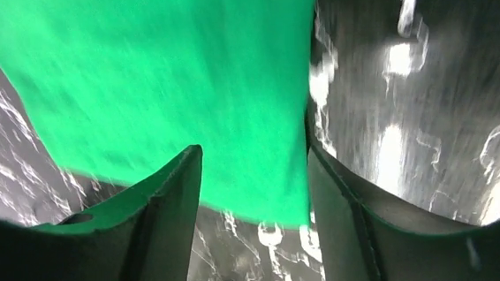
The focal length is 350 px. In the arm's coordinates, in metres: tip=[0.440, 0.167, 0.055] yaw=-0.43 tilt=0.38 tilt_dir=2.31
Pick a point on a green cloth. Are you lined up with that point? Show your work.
Green cloth: pixel (143, 15)
Where the gripper would land: (276, 105)
Offset right in the picture ≈ -0.061 m
Offset up in the picture ≈ 0.041 m
Picture right, in the arm's axes = (cos(yaw), sin(yaw)) = (cos(-0.43), sin(-0.43)) = (0.909, -0.417)
Picture up, in the arm's axes = (-sin(yaw), cos(yaw)) = (0.417, 0.909)
Move = offset right × picture right + offset up × picture up = -0.061 × (0.909, -0.417) + 0.041 × (0.417, 0.909) = (-0.038, 0.063) m
New position = tip + move = (0.440, 0.167) + (-0.038, 0.063) = (0.402, 0.230) m
Length of the move = √((-0.038)² + 0.063²) = 0.074 m
Lined up (within 0.02 m)? 0.074 ≥ 0.02, so no
